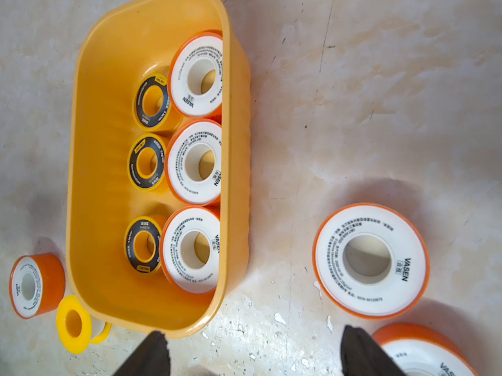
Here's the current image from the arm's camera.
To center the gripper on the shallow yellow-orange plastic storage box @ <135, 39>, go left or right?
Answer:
I'm going with left.
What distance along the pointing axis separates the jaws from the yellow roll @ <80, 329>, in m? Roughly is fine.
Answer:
0.14 m forward.
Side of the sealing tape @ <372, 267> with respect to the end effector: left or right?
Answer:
I'm going with right.
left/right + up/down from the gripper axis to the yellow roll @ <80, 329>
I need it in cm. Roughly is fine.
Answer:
Shift 20 cm left and 18 cm down.
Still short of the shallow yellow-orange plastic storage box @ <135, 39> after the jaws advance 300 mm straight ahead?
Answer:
no
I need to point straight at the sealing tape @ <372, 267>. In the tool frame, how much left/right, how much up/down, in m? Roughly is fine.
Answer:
It's 0.09 m right and 0.05 m down.
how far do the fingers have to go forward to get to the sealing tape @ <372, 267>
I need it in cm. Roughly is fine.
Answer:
Roughly 10 cm ahead of the tips.
